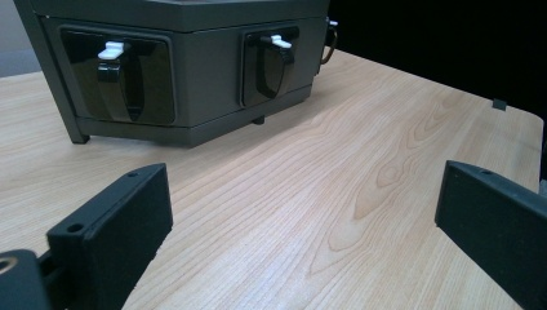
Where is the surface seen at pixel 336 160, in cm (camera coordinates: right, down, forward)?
(7.3, 0.6, 33.0)

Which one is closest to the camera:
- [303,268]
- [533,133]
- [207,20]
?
[303,268]

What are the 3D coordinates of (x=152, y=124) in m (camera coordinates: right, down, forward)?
(-0.128, -0.033, 0.297)

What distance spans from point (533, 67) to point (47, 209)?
36.01 inches

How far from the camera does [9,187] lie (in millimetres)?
243

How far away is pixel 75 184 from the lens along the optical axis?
25.5cm

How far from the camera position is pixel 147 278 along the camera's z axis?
0.628 ft

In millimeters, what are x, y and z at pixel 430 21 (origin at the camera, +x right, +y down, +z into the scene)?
(430, -370, 766)

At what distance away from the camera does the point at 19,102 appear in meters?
0.35

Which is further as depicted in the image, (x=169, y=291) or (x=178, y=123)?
(x=178, y=123)

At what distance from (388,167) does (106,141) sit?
0.33 metres

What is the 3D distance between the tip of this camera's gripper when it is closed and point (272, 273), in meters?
0.12

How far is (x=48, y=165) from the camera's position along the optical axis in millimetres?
271

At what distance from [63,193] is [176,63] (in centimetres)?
15.1

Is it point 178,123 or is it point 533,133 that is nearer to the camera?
point 178,123

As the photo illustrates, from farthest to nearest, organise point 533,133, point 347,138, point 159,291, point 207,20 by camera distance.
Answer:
point 533,133
point 347,138
point 207,20
point 159,291

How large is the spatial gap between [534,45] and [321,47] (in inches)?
22.66

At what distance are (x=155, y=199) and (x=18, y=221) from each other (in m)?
0.21

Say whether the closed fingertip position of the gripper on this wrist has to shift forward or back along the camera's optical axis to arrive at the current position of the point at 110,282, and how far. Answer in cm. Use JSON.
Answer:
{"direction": "back", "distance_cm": 5.1}

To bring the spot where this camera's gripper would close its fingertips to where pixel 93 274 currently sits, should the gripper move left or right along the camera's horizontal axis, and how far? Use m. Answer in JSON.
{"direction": "left", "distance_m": 0.047}

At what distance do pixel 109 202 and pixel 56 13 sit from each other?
0.24m

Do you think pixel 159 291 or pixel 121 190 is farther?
pixel 159 291

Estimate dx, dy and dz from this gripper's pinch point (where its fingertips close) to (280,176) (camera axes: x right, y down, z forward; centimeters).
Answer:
(-0.3, 1.4, 18.4)

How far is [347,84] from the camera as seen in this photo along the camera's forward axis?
1.783 feet

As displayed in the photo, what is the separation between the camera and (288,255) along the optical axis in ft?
0.72

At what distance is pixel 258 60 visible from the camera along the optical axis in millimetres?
310

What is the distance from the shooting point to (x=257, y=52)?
30.5 cm
